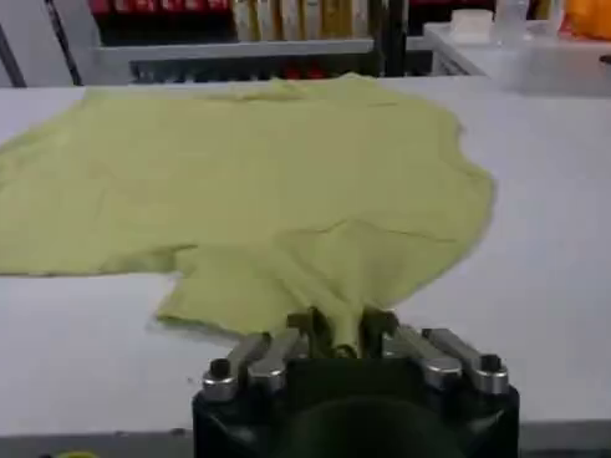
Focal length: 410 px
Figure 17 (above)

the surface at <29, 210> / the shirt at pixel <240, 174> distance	0.184 meters
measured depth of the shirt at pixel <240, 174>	0.397 meters
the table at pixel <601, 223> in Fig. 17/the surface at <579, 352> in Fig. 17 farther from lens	the table at pixel <601, 223> in Fig. 17
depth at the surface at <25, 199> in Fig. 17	0.385 meters
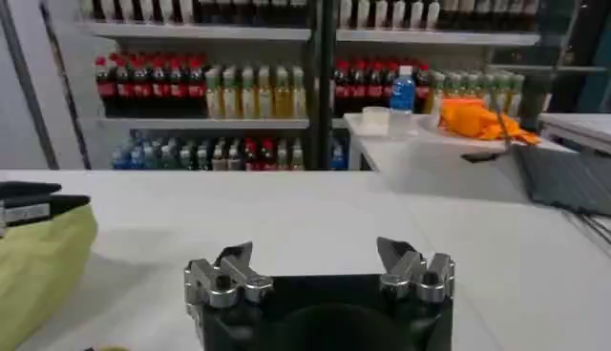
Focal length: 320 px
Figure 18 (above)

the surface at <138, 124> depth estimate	1.317 meters
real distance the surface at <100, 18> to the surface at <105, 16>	0.026 meters
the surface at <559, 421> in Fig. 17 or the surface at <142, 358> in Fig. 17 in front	the surface at <559, 421> in Fig. 17
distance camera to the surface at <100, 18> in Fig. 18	1.219 meters
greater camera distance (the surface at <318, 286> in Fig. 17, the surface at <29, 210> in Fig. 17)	the surface at <29, 210> in Fig. 17
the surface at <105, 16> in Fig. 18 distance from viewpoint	1.210 meters
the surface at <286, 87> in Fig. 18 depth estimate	1.336 meters
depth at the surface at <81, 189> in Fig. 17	0.393 meters
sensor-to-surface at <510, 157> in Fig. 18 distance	0.824 meters
